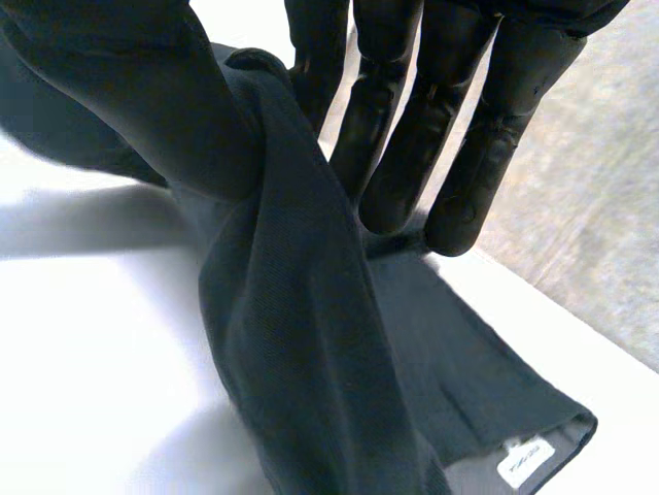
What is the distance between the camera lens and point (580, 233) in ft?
2.01

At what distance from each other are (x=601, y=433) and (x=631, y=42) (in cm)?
51.0

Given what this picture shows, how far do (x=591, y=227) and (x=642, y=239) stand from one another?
0.06 meters

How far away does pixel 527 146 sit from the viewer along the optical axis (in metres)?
0.65

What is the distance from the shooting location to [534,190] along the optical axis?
649mm

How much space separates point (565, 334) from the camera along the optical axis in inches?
22.70

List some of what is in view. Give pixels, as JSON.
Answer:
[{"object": "white label", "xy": [525, 461]}]

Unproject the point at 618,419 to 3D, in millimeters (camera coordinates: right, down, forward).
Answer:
(344, 206, 472)

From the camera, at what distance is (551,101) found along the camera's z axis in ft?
2.04

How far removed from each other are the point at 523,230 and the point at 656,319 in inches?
8.40

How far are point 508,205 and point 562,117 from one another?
0.509ft

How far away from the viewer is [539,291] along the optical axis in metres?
0.66

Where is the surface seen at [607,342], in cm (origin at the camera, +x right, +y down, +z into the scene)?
(41.1, 14.4, 58.7)

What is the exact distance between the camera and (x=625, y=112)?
1.844 ft

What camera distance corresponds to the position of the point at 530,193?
25.75 inches
